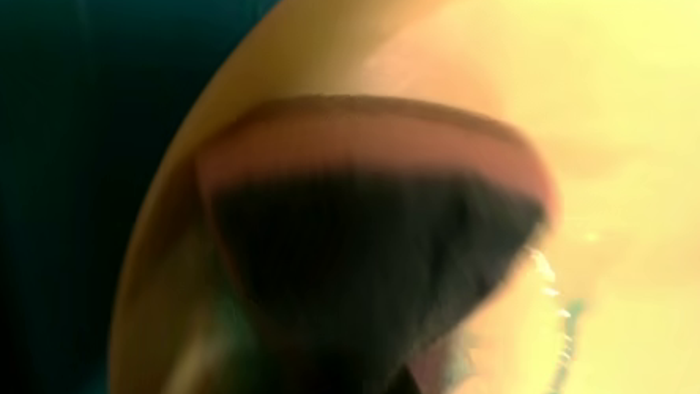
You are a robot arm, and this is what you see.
**Question:** How far does the point at (x=432, y=197) sit from the point at (x=183, y=227)? Give it in cm.
**Answer:** 4.4 centimeters

**Question:** How far into the scene is the point at (x=432, y=197), counting from the camera? Give it in cm.
**Answer:** 9.3 centimeters

**Question:** Camera-to-point at (x=595, y=90) range? Give it in cm.
**Answer:** 10.0 centimeters

**Question:** The point at (x=558, y=349) or the point at (x=424, y=152): which one is farther away from the camera?
**Answer:** the point at (x=558, y=349)

**Question:** Please report the distance between the lens and the point at (x=621, y=284). Give it in cm.
**Answer:** 11.7 centimeters

**Question:** From where the camera is, is the point at (x=562, y=364) the more distant one compared to the point at (x=183, y=227)? Yes or no?
**Answer:** yes

**Question:** How much is the distance from the point at (x=621, y=284) to the point at (x=562, y=364)? Give it in cm.
**Answer:** 2.4 centimeters

